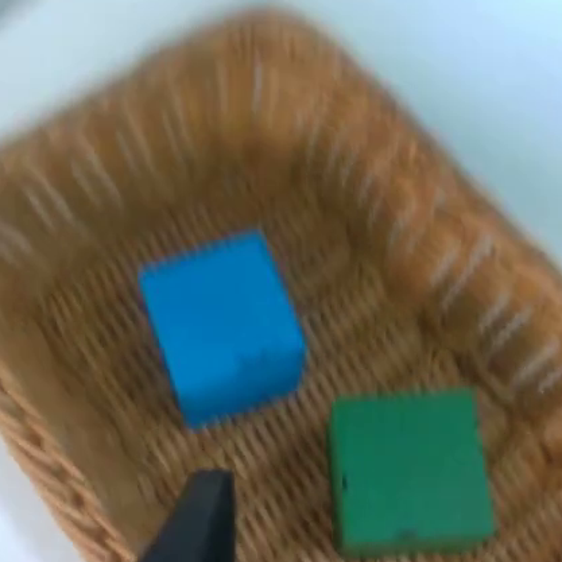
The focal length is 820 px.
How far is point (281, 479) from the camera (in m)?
0.334
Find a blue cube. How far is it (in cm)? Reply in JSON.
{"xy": [223, 317], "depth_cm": 30.5}
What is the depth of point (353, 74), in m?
0.343
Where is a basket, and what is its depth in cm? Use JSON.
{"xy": [247, 127], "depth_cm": 38.0}
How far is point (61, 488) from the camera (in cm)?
28.1
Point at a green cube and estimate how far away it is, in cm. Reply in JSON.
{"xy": [411, 492], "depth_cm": 28.1}
